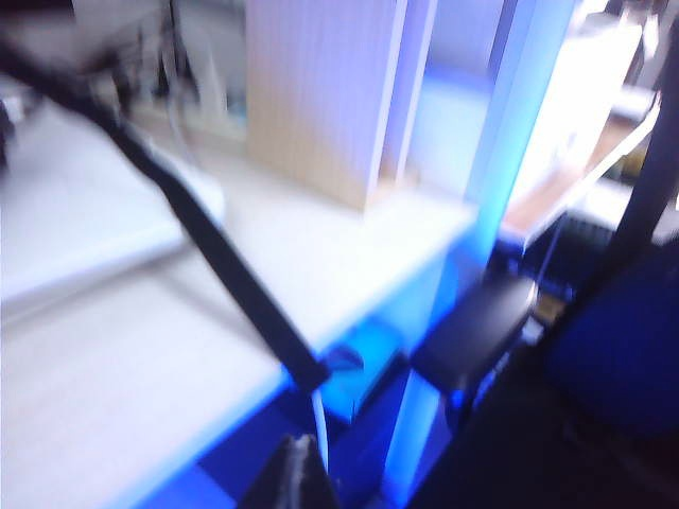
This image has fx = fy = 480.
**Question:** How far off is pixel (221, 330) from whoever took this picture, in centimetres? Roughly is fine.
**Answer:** 38

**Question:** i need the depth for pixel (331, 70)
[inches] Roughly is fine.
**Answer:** 20

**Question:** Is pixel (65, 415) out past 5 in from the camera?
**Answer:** yes

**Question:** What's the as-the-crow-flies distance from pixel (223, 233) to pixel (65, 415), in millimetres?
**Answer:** 169

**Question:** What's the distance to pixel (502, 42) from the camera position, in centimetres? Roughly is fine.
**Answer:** 51

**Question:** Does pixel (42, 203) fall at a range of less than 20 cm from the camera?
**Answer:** no

